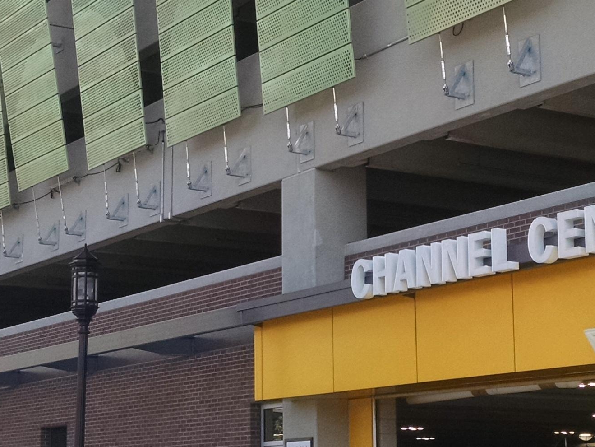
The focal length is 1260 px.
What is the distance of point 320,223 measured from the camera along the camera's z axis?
19307 mm

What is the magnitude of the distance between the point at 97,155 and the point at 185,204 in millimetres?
2576

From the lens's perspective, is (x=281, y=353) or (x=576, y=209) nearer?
(x=576, y=209)

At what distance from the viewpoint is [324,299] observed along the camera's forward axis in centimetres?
1816

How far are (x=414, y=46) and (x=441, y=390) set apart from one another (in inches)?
195

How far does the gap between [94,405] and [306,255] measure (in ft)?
24.3

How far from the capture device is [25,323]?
27199 millimetres

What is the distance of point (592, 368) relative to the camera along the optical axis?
51.0 feet

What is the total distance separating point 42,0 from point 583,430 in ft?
54.0

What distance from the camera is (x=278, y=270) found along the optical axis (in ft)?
66.2

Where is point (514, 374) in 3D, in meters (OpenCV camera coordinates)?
(2.84, 1.98, 16.32)

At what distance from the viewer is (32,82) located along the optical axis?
2649cm

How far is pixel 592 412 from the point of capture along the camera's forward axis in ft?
80.2

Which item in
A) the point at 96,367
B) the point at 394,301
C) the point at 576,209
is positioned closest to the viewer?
the point at 576,209

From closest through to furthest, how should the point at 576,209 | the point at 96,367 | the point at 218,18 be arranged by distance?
1. the point at 576,209
2. the point at 218,18
3. the point at 96,367

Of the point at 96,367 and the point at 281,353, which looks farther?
the point at 96,367

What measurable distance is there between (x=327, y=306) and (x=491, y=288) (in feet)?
9.96

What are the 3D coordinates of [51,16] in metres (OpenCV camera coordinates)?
(-5.33, -4.50, 27.57)

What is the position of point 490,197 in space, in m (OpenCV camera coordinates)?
(3.74, -0.51, 24.19)

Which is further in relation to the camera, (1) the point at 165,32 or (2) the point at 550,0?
(1) the point at 165,32

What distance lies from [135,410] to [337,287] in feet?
22.9

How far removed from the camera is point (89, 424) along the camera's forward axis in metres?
24.8

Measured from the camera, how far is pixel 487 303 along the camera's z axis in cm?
1593
